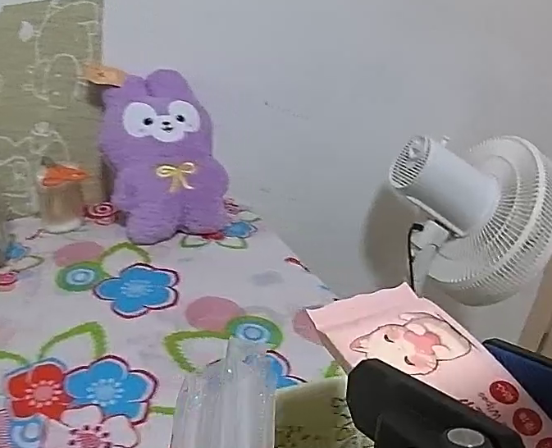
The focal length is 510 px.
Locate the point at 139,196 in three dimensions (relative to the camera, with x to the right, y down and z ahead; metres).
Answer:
(-0.149, -0.033, 0.548)

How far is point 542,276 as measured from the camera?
1.206 metres

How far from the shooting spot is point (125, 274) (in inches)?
19.48

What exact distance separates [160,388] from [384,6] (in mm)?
664

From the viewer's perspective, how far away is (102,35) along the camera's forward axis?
58.4cm

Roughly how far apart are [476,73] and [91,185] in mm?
702

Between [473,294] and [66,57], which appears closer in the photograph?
[66,57]

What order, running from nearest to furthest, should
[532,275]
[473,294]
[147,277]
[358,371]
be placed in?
[358,371], [147,277], [532,275], [473,294]

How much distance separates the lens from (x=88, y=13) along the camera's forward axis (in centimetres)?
56.5

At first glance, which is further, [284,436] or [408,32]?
[408,32]

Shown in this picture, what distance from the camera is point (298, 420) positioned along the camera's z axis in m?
0.229

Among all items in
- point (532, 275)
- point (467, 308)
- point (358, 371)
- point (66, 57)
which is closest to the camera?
point (358, 371)

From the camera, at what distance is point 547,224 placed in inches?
25.79

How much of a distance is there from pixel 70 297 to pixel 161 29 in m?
0.368

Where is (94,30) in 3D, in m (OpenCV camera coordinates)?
(-0.216, -0.253, 0.577)

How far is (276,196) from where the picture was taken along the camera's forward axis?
798mm

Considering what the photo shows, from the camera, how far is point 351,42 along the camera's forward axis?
74.6 centimetres

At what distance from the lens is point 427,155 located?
27.36 inches

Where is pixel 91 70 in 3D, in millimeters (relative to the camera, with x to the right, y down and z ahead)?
(-222, -201, 586)

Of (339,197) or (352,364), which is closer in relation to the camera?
(352,364)

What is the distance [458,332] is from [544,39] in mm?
1033

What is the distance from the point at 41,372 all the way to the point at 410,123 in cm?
72.0

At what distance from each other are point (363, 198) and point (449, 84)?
268 mm
